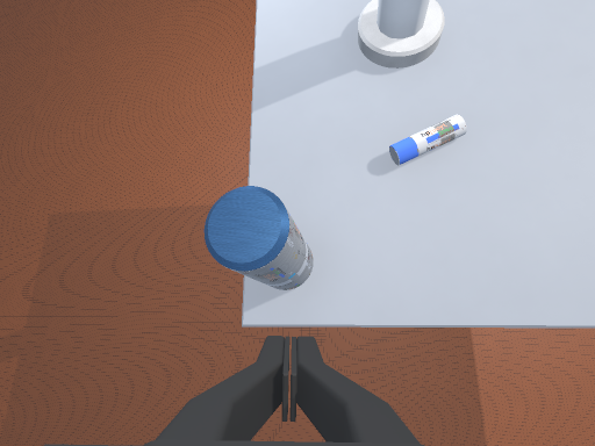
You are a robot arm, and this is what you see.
- Report the depth value at the can seen at (x=258, y=238). (Unit: inches) Return JSON.
- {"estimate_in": 8}
- Estimate the distance that separates the can seen at (x=258, y=238) and the battery seen at (x=428, y=139). (Unit: inches) Return JSON.
- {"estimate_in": 8}
- Quick one: the spot at pixel (x=115, y=347) nearer the lens than the spot at pixel (x=320, y=214)? Return JSON.
- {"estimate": false}
- What's the distance to the battery seen at (x=428, y=139) from the camera position in inches? Return JSON.
- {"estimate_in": 12}
- Which is nearer to us in this shot, the spot at pixel (x=568, y=221) or the spot at pixel (x=590, y=21)? Return JSON.
- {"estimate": "spot at pixel (x=568, y=221)"}
- Distance between the spot at pixel (x=158, y=56) and the spot at pixel (x=568, y=221) please
(Unit: inches) Return JSON.
- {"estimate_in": 73}
